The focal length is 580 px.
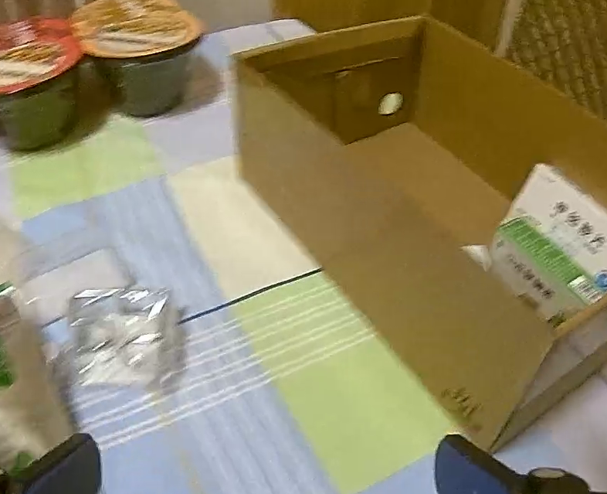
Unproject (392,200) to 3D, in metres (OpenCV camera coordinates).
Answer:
(0.051, -0.027, 0.324)

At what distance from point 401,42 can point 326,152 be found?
220 millimetres

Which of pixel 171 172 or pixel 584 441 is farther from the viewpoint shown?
pixel 171 172

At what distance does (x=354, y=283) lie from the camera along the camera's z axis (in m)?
0.408

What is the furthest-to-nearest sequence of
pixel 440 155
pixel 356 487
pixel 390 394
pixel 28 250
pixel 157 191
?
pixel 440 155
pixel 157 191
pixel 28 250
pixel 390 394
pixel 356 487

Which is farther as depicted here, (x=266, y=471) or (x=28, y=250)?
(x=28, y=250)

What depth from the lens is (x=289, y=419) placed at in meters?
0.356

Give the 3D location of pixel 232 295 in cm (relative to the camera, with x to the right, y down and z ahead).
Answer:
(-5.3, 3.6, 42.8)

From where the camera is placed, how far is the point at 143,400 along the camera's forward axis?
1.178ft

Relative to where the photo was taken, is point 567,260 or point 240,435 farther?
point 567,260

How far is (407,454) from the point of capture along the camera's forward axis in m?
0.340

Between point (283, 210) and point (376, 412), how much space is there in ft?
0.605

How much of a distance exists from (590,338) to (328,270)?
20.8 centimetres

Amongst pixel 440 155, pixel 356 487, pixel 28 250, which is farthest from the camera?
pixel 440 155

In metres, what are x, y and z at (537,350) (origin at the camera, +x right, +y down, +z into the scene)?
(0.115, 0.048, 0.263)

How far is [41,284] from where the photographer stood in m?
0.424

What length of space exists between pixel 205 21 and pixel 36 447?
929 millimetres

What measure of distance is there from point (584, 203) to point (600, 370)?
0.129 m

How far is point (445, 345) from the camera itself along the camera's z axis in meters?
0.332

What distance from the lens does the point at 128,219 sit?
0.483 m

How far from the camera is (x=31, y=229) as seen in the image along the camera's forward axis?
0.470 m

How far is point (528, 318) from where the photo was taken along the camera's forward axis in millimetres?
260

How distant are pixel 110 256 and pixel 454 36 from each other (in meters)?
0.363
